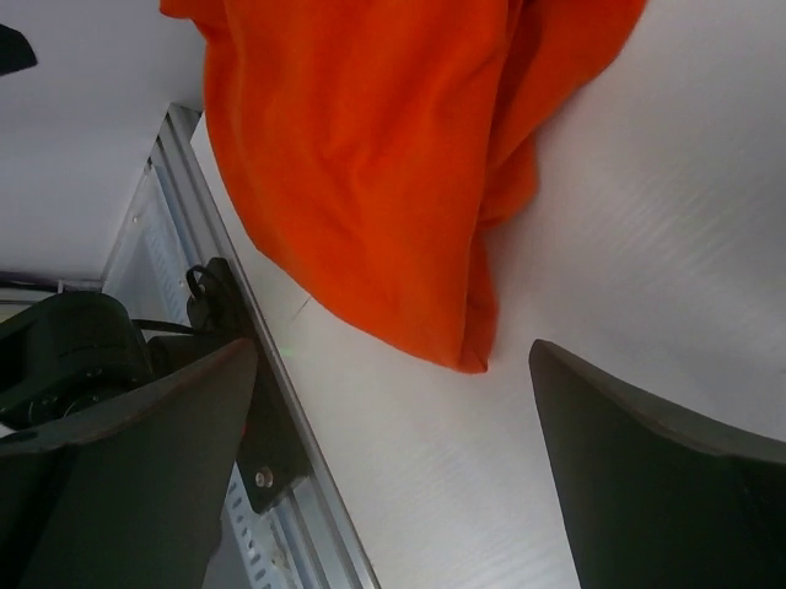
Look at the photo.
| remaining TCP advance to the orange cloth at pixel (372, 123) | 101 millimeters. |
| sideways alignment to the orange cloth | 8 millimeters to the left. |
